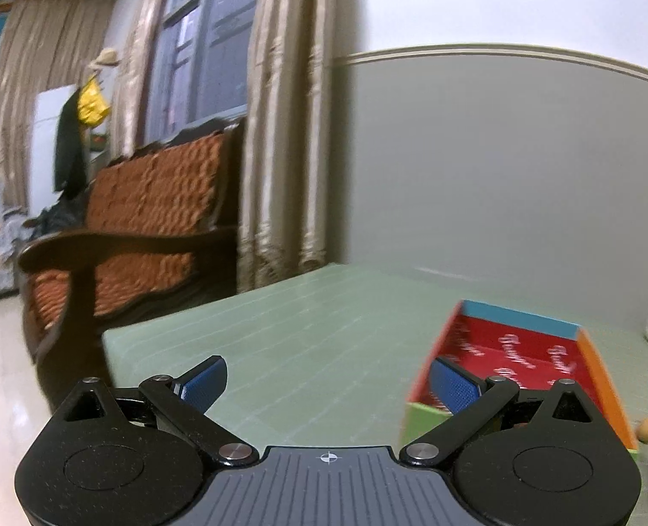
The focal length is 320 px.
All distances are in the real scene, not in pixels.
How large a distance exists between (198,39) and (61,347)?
5.045 feet

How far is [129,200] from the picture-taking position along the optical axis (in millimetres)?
1200

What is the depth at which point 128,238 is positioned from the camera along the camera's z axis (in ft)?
1.887

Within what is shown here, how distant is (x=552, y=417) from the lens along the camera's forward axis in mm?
64

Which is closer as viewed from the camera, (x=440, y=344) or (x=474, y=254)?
(x=440, y=344)

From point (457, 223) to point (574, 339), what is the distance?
1.278 feet

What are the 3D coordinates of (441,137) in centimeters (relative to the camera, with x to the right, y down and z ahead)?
(25.5, -27.8, 63.1)

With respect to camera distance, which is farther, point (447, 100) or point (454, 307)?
point (447, 100)

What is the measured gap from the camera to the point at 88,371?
527 mm

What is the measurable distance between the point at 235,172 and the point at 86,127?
1829 millimetres

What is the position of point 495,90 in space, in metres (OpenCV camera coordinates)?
(0.362, -0.375, 0.537)

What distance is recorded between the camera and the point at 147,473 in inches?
1.79

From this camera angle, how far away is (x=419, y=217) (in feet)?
2.260

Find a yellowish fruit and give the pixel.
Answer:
(646,429)

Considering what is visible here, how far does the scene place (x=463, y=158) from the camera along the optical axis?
24.02 inches

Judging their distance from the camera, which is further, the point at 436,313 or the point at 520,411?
the point at 436,313

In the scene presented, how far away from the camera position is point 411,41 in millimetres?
635

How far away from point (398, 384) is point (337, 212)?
1.918ft

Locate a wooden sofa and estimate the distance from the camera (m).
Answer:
(129,243), 0.580 m
